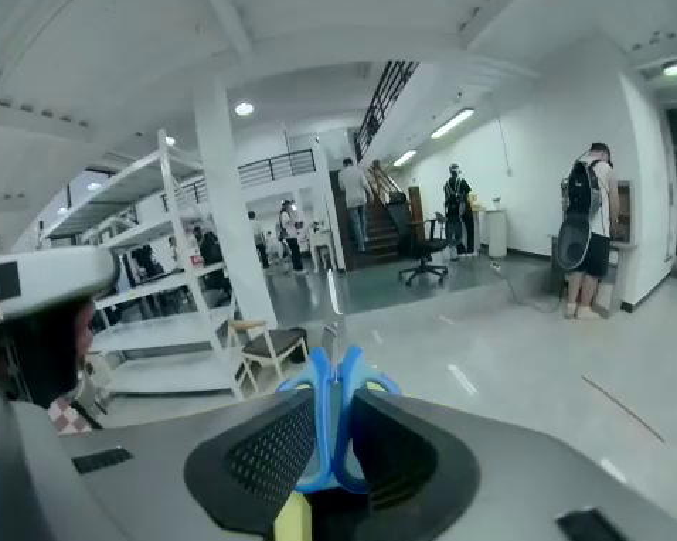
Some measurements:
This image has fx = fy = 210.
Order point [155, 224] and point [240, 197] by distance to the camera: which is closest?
Point [155, 224].
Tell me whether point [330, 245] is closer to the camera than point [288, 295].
No.
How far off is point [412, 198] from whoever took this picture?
3.16 m.
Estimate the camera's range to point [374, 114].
4.23 m.
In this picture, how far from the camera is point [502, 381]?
1.04 m.
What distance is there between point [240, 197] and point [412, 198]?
2.57 m.
